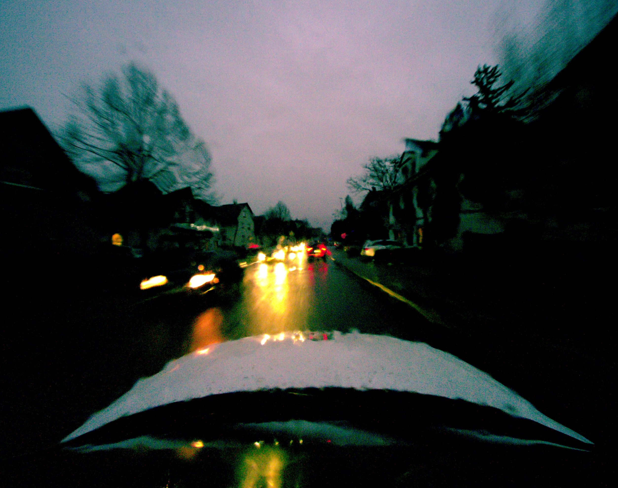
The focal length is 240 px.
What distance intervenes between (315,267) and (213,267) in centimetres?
1431

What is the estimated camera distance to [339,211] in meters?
36.8

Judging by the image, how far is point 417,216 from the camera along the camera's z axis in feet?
65.3

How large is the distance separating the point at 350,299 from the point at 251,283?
15.6 ft

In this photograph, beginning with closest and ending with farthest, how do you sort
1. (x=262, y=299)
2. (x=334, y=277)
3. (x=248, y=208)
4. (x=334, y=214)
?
(x=262, y=299)
(x=334, y=277)
(x=334, y=214)
(x=248, y=208)

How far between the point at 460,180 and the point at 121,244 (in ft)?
108

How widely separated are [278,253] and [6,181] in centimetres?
1595

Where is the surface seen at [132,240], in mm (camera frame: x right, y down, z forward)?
(-19128, -405, 26126)

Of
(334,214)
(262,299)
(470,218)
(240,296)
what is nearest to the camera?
(262,299)

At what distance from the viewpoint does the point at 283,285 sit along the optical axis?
8.60 m

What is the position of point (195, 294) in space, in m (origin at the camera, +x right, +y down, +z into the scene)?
(-3.23, 1.43, 6.87)

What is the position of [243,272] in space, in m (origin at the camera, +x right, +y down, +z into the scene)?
(-2.68, 1.15, 9.85)

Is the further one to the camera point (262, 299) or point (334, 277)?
point (334, 277)

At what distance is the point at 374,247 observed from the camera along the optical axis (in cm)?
1822

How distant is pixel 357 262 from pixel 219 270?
1219 cm

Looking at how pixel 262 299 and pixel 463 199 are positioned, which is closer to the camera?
pixel 262 299

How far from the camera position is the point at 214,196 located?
1304 cm

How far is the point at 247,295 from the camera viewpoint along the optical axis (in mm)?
7255

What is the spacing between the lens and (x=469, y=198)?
15899 mm

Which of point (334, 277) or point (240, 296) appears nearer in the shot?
point (240, 296)

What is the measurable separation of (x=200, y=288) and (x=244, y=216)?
47.7 meters

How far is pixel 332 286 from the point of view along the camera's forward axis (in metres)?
8.36

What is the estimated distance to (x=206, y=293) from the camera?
696 centimetres
